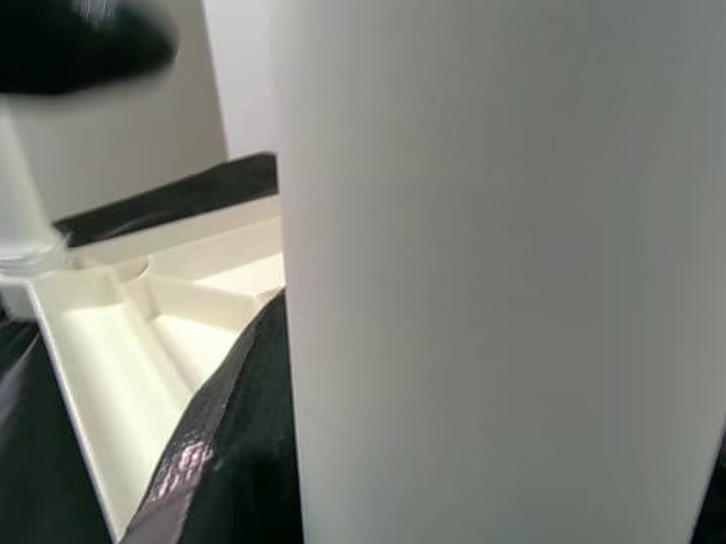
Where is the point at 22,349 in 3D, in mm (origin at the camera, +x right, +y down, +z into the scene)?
(-238, 54, 430)

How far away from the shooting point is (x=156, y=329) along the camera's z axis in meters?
0.428

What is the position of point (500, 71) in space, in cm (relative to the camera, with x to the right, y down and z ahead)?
(1.0, -1.5, 4.2)

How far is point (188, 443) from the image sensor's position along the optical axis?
0.205 feet

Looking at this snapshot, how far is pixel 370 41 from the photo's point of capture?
45mm

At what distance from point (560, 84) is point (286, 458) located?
0.044 meters

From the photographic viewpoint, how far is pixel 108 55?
0.123 metres

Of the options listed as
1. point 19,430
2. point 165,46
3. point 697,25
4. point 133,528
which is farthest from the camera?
point 19,430

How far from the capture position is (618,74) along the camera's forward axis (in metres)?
0.040

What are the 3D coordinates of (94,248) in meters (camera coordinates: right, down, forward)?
(-0.214, -0.019, 0.482)

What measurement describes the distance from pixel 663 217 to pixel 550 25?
17 millimetres

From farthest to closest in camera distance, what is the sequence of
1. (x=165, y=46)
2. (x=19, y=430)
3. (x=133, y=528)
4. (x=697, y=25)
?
(x=19, y=430), (x=165, y=46), (x=133, y=528), (x=697, y=25)

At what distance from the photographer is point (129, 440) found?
318 mm

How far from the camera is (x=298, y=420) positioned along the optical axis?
0.196ft

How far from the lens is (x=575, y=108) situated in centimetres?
4.2

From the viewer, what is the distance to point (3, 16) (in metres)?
0.118

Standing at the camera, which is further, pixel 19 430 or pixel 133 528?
pixel 19 430

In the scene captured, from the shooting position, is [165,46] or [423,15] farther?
[165,46]

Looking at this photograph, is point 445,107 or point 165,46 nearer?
point 445,107

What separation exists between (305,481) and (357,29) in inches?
1.70

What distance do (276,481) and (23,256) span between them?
0.464 metres
